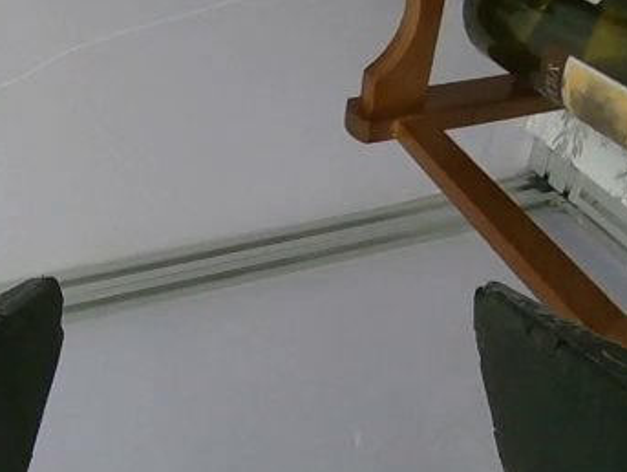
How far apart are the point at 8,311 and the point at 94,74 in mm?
394

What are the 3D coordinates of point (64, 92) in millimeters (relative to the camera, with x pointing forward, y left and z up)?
(480, 172, 99)

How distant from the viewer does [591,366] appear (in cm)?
10.1

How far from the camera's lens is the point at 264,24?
0.511 metres

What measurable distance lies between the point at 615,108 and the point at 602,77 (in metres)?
0.016

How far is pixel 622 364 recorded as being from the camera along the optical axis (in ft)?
0.333

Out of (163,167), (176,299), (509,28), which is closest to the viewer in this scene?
(509,28)

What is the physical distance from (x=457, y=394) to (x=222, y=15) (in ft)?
1.066

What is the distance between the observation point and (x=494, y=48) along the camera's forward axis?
1.323ft

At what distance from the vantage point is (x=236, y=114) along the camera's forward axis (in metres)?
0.546

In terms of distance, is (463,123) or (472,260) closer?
(463,123)

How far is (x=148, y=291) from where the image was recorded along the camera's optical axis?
587 mm

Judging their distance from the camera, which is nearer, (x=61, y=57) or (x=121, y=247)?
(x=61, y=57)

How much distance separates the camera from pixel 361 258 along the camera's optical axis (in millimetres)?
649

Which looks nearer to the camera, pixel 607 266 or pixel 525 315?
pixel 525 315

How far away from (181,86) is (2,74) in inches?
4.88

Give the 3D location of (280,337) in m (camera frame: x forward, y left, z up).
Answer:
(0.572, 0.027, -0.080)

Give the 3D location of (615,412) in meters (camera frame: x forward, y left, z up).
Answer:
(0.093, -0.038, -0.022)

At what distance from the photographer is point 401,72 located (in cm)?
40.6

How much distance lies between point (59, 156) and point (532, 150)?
0.454 meters

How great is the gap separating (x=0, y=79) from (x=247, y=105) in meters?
0.180

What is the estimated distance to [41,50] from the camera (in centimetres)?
45.7

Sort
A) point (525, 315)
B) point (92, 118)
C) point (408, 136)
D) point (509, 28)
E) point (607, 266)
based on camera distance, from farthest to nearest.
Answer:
point (607, 266) > point (92, 118) > point (408, 136) > point (509, 28) > point (525, 315)
